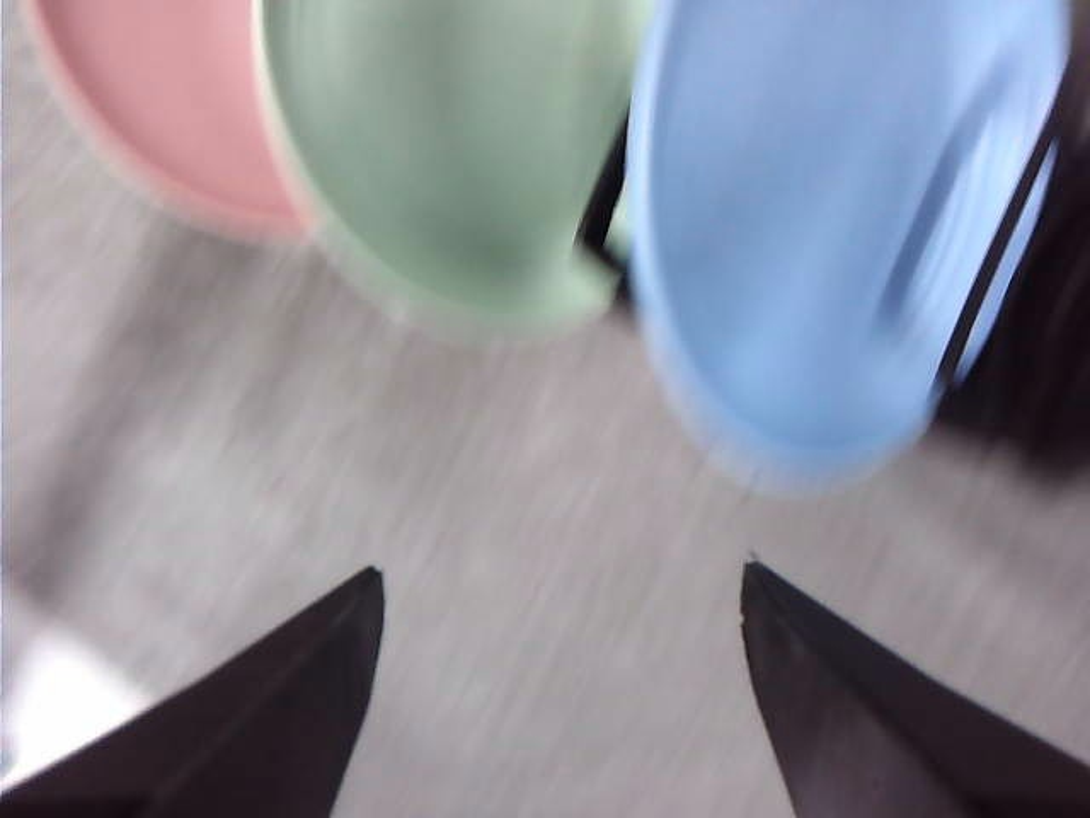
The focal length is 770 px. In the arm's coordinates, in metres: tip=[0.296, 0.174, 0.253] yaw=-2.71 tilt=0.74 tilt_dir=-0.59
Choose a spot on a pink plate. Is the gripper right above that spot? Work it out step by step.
Pink plate: pixel (154, 72)
Spot straight below the gripper: (786, 599)
Offset right in the image ≈ -0.240 m
Offset up in the image ≈ 0.225 m
Image right, in the arm's axes = (cos(yaw), sin(yaw)) = (cos(-2.71), sin(-2.71)) = (-0.908, -0.418)
Image up, in the arm's axes = (-sin(yaw), cos(yaw)) = (0.418, -0.908)
Move = offset right × image right + offset up × image up = -0.240 × (-0.908, -0.418) + 0.225 × (0.418, -0.908) = (0.312, -0.104) m
Target = tip + move = (0.296, 0.174) + (0.312, -0.104) = (0.608, 0.070) m
Distance to move = √(0.312² + (-0.104)²) = 0.329 m
Lined up (within 0.02 m)? 0.329 ≥ 0.02, so no
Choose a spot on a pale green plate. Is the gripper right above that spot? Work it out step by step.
Pale green plate: pixel (445, 128)
Spot straight below the gripper: (786, 599)
Offset right in the image ≈ -0.113 m
Offset up in the image ≈ 0.188 m
Image right, in the arm's axes = (cos(yaw), sin(yaw)) = (cos(-2.71), sin(-2.71)) = (-0.908, -0.418)
Image up, in the arm's axes = (-sin(yaw), cos(yaw)) = (0.418, -0.908)
Move = offset right × image right + offset up × image up = -0.113 × (-0.908, -0.418) + 0.188 × (0.418, -0.908) = (0.181, -0.123) m
Target = tip + move = (0.296, 0.174) + (0.181, -0.123) = (0.477, 0.051) m
Distance to move = √(0.181² + (-0.123)²) = 0.219 m
Lined up (within 0.02 m)? 0.219 ≥ 0.02, so no
